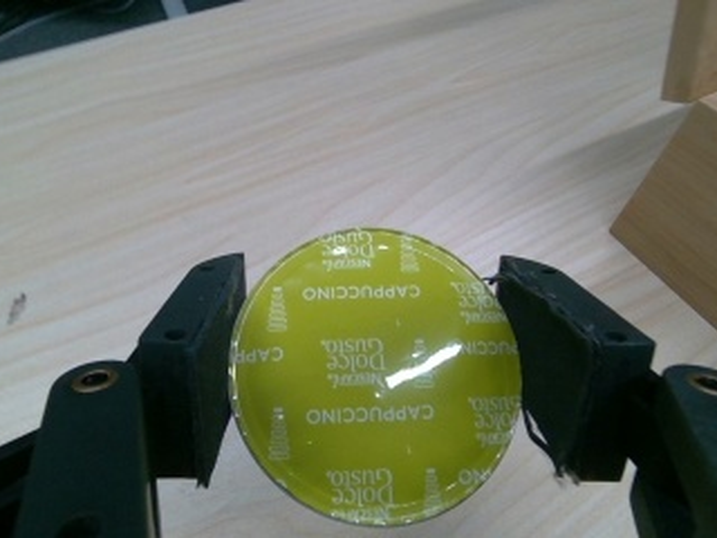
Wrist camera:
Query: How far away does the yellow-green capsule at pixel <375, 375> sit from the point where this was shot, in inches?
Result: 3.0 in
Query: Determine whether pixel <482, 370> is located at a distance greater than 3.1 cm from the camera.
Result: Yes
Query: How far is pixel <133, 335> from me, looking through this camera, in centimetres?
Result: 19.7 cm
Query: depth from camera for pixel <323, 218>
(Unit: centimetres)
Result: 23.9 cm
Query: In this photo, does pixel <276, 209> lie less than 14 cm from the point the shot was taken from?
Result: No
